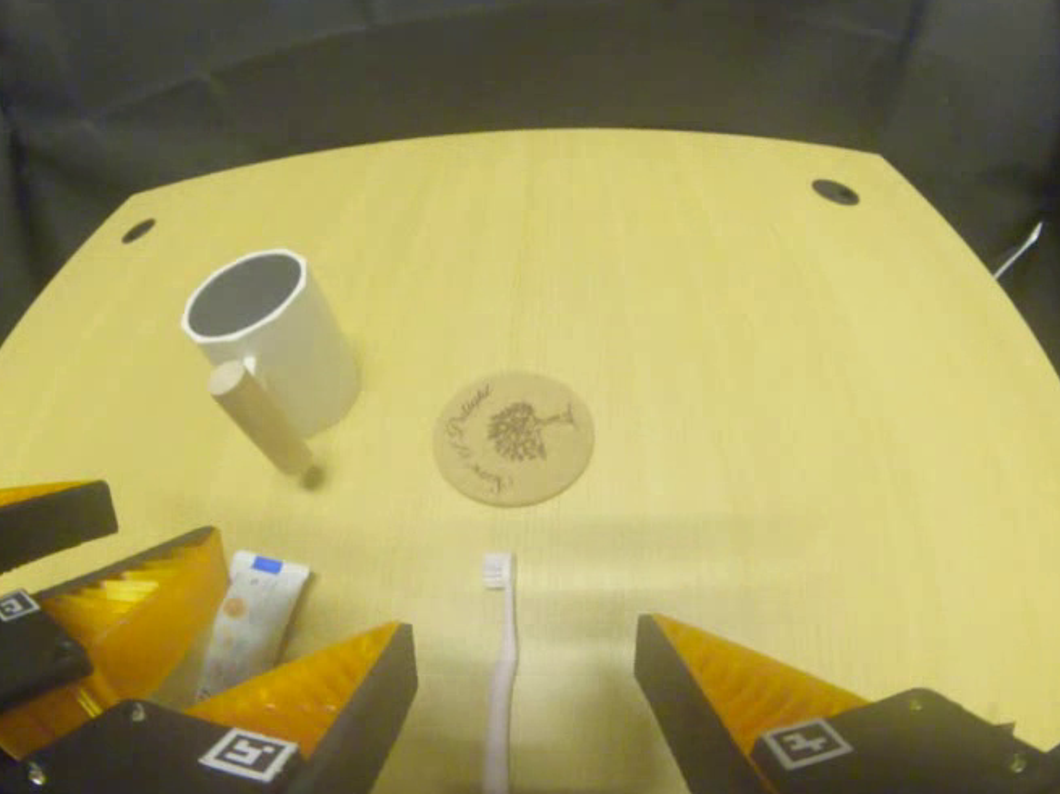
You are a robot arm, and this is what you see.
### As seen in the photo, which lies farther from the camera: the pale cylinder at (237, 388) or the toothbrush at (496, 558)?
the toothbrush

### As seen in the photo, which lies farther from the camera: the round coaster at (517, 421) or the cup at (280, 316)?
the round coaster

